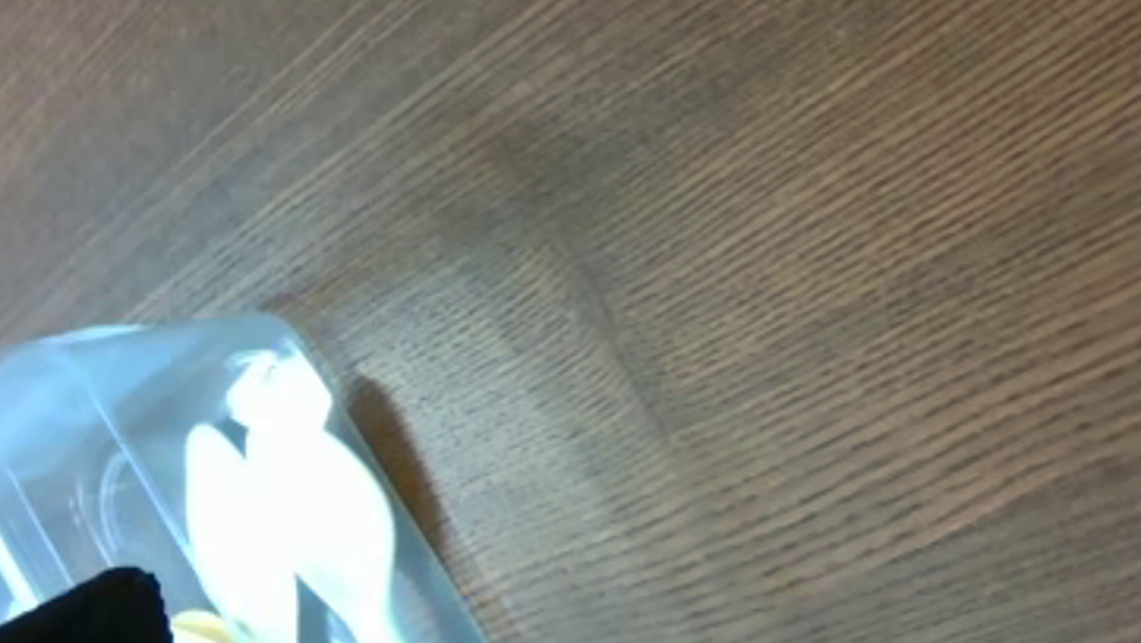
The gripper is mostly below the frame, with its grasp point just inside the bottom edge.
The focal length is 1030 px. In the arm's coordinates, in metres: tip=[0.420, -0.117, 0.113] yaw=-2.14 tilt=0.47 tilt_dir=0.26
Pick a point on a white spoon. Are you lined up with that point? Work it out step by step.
White spoon: at (319, 490)
Spot straight below the gripper: (881, 354)
Gap right in the image ≈ -0.142 m
Gap up in the image ≈ -0.047 m
Image right, in the arm's axes = (cos(yaw), sin(yaw)) = (cos(-2.14), sin(-2.14)) = (-0.539, -0.842)
Image up, in the arm's axes = (-sin(yaw), cos(yaw)) = (0.842, -0.539)
Move = gap right × image right + gap up × image up = -0.142 × (-0.539, -0.842) + (-0.047) × (0.842, -0.539) = (0.037, 0.145) m
Goal = tip + move = (0.420, -0.117) + (0.037, 0.145) = (0.457, 0.028) m
Distance to move = √(0.037² + 0.145²) = 0.150 m
Lined up (within 0.02 m)? 0.150 ≥ 0.02, so no
